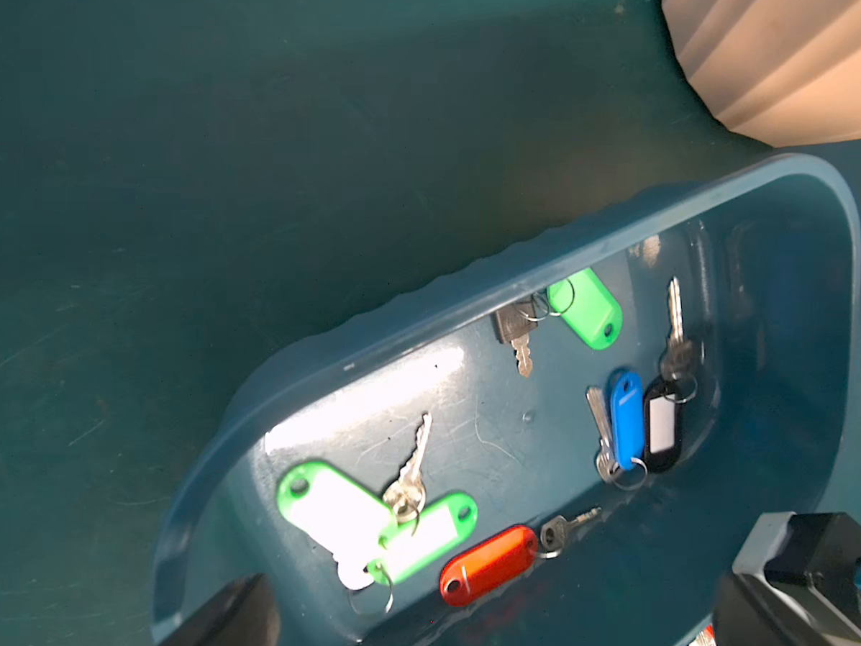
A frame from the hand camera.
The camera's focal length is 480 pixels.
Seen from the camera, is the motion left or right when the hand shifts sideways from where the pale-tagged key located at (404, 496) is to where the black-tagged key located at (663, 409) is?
right
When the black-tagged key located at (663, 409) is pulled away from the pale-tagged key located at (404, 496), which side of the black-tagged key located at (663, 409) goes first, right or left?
right
